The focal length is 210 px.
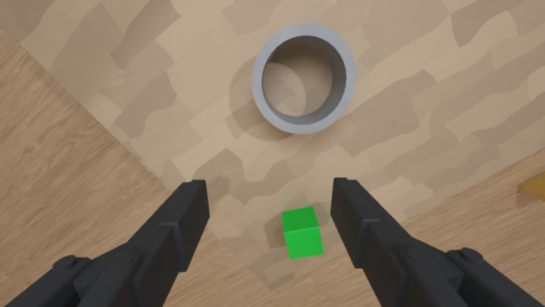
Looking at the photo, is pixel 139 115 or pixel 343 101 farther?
pixel 139 115

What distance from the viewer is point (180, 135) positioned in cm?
25.5

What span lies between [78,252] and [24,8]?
4.718 ft

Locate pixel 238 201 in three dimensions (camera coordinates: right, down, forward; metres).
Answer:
(-0.046, 0.065, 0.287)

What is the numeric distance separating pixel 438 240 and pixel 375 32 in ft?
4.440

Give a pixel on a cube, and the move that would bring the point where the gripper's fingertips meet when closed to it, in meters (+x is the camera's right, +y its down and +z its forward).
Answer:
(301, 233), offset (0.036, 0.072, 0.142)

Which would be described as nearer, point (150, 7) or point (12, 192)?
point (150, 7)

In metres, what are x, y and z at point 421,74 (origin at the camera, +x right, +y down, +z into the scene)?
(0.164, -0.086, 0.232)

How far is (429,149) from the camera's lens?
0.261 m

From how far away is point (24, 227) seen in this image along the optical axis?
1106 mm

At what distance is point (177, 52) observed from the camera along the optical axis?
8.80 inches

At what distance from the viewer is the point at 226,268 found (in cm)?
120.6

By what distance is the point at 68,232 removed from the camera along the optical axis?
1.118 meters

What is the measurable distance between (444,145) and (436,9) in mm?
150

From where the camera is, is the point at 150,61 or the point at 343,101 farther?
the point at 150,61

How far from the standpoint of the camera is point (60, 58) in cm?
22.5

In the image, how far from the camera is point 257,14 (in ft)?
0.695

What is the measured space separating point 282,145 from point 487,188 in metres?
1.306
